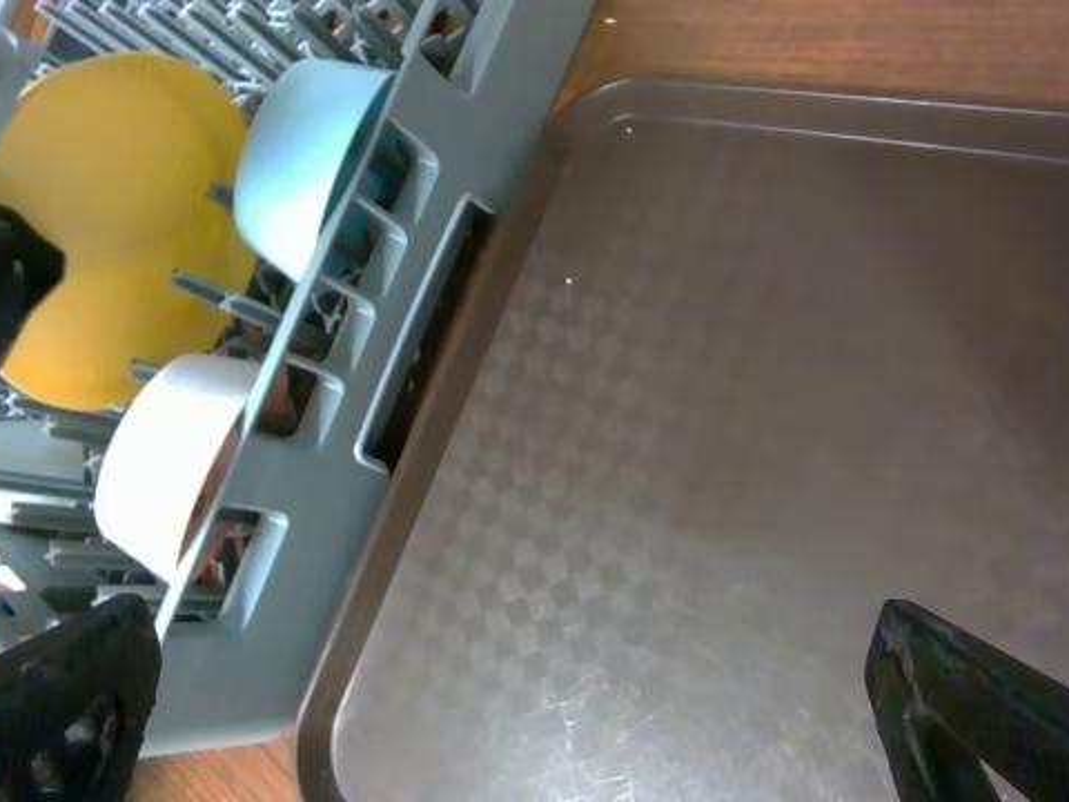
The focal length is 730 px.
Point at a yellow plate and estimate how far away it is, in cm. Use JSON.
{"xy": [112, 154], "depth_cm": 31.2}
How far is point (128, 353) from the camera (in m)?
0.34
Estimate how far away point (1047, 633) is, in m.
0.24
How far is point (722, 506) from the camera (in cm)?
30.3
